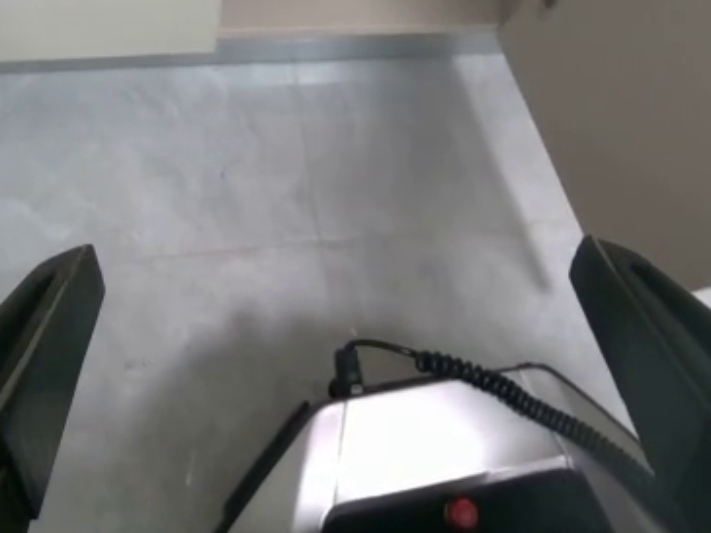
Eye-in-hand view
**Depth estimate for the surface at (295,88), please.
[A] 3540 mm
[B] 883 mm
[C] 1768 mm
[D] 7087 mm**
B

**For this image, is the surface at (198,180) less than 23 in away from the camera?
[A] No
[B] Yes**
A

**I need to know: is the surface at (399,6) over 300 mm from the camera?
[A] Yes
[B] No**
A

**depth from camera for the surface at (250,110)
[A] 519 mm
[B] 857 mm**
B

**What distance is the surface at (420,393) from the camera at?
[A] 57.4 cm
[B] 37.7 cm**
A

